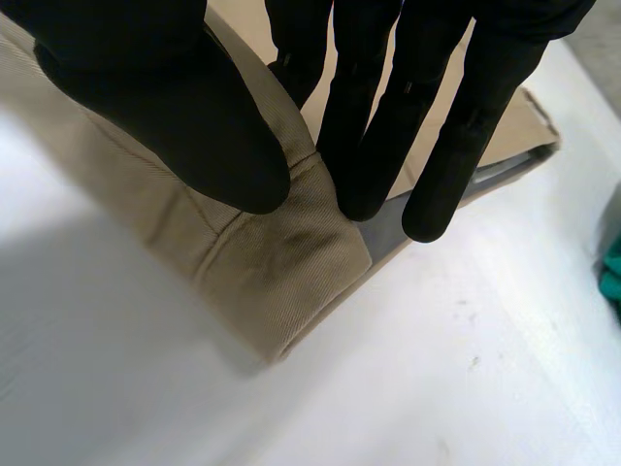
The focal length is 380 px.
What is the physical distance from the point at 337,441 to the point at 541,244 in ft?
0.80

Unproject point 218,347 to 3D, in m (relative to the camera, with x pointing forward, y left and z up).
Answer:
(0.155, 0.036, -0.048)

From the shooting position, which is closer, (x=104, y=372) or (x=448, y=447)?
(x=104, y=372)

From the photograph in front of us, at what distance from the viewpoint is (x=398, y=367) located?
7.60 inches

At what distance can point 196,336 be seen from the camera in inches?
5.98

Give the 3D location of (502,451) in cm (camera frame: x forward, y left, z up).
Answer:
(20.6, -10.6, -12.1)

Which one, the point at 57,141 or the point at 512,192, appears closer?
the point at 57,141

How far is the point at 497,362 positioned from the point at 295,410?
13.9 cm

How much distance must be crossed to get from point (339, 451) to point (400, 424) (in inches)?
1.42

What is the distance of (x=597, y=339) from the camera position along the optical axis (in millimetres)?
296

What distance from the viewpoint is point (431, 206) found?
0.397 ft

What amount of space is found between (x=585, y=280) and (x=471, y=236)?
14.1 centimetres

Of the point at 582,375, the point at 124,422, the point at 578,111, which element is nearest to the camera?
the point at 124,422

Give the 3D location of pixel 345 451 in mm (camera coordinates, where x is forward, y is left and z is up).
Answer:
(164, -17, -96)

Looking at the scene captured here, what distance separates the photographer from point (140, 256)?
0.502 feet

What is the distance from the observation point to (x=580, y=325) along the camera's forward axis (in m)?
0.29

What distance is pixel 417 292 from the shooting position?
21.9 centimetres

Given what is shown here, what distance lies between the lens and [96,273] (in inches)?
5.65

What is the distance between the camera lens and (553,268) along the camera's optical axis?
0.30 metres

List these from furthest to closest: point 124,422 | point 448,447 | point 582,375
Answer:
1. point 582,375
2. point 448,447
3. point 124,422

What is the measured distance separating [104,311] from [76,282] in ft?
0.05

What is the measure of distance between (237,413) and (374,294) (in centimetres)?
9.1

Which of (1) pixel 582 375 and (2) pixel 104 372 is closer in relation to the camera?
(2) pixel 104 372
